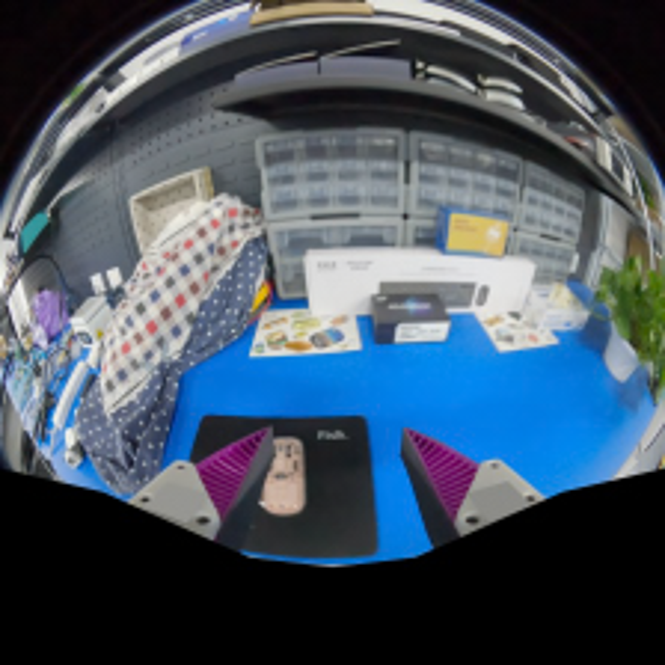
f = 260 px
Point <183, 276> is 0.168 metres above the table.
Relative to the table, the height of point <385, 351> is 0.000 metres.
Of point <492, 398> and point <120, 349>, point <492, 398> is lower.
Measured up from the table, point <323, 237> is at 0.160 metres.
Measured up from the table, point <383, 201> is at 0.235 metres.
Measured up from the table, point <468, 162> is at 0.340 metres.
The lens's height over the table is 0.331 metres.
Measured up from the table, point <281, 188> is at 0.274 metres.
